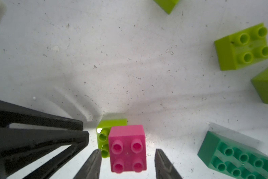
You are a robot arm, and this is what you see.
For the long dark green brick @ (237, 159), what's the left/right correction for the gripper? right by 106 millimeters
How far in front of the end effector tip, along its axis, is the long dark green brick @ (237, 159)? 10 millimeters
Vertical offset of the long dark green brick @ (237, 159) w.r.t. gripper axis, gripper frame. down by 19 millimeters
